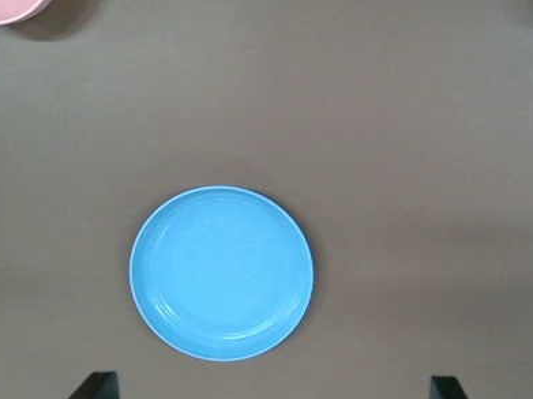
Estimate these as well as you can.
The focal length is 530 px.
<question>Width of the blue plate located at [222, 271] please. (in centimetres)</question>
<answer>About 20.0 centimetres across.</answer>
<question>What distance is the blue plate located at [222, 271] from the camera at, in centimetres?</question>
<answer>Around 59.2 centimetres.</answer>
